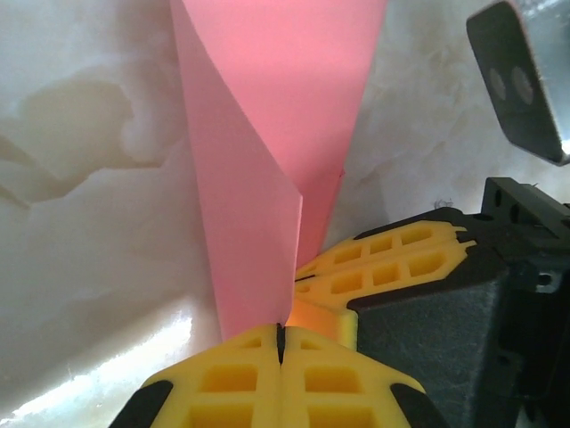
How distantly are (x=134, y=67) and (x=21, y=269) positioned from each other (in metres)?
0.061

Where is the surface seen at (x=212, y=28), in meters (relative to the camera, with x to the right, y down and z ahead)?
(-0.020, -0.056, 0.104)

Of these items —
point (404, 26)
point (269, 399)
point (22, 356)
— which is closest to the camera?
point (269, 399)

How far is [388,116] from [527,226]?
0.072 m

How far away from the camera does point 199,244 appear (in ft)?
0.367

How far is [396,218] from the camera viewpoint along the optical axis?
0.522 ft

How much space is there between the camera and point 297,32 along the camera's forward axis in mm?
119

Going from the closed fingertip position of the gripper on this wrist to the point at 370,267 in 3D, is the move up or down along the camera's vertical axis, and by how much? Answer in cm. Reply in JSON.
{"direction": "up", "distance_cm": 1.9}

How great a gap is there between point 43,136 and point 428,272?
0.109 m

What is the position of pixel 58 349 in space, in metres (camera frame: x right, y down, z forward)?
(-0.060, 0.036, 0.095)

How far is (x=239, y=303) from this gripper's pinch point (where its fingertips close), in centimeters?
2.0

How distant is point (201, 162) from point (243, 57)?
0.037 m

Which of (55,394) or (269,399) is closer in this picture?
(269,399)

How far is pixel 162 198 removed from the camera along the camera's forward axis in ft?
0.342

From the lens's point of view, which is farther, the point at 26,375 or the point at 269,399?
the point at 26,375

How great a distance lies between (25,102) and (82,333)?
6.2 cm

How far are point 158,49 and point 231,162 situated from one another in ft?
0.128

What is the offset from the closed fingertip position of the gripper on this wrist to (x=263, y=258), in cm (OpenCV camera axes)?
(-0.5, -2.3, 0.2)

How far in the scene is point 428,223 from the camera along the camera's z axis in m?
0.118

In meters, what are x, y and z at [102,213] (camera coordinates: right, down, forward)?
(-0.049, -0.001, 0.096)

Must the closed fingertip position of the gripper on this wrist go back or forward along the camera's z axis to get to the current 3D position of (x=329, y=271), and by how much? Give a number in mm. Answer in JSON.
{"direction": "forward", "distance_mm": 23}

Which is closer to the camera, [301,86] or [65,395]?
[65,395]

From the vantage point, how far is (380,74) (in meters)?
0.143

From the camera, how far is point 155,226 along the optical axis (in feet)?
0.341

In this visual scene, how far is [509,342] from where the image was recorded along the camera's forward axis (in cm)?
9.1

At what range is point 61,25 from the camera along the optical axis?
8.6 centimetres

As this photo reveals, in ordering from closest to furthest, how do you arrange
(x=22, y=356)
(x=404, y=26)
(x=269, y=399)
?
1. (x=269, y=399)
2. (x=22, y=356)
3. (x=404, y=26)
